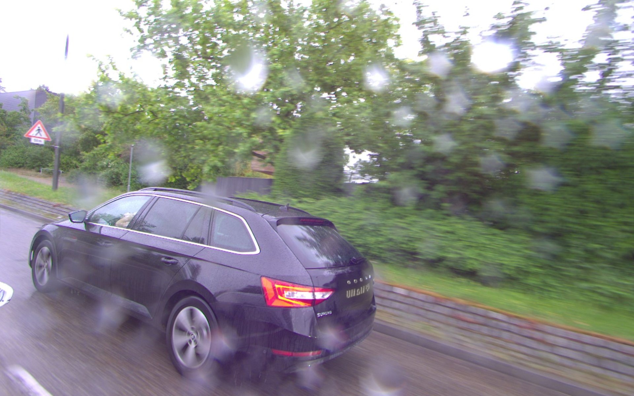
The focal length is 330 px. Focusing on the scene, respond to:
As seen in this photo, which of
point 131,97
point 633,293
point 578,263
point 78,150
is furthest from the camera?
point 78,150

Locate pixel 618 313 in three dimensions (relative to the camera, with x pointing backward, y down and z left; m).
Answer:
(-4.62, 1.46, -4.25)

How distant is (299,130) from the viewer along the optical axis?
939 cm

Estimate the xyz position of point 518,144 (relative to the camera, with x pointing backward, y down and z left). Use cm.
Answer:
(-613, -113, -376)

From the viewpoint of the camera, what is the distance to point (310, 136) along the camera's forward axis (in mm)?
9068

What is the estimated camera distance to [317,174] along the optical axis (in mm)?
8860

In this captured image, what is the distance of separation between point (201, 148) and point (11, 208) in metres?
6.78

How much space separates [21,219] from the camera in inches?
379

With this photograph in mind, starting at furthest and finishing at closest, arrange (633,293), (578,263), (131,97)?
1. (131,97)
2. (578,263)
3. (633,293)

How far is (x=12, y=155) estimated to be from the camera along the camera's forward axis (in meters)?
34.0

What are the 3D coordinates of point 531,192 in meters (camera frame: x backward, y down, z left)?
(-5.61, -0.24, -3.66)

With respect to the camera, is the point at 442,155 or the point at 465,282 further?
the point at 442,155

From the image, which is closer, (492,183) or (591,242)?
(591,242)

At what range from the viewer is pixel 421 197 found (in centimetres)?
766

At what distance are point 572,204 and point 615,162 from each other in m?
0.81

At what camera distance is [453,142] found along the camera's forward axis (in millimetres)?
6506

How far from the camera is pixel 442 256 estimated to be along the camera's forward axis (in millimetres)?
5979

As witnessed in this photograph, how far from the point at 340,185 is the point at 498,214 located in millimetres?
4054

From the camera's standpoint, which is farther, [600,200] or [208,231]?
[600,200]

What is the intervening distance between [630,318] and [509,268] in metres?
1.60

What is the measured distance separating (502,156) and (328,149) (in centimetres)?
453

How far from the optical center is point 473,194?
711 cm

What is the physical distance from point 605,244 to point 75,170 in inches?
1494
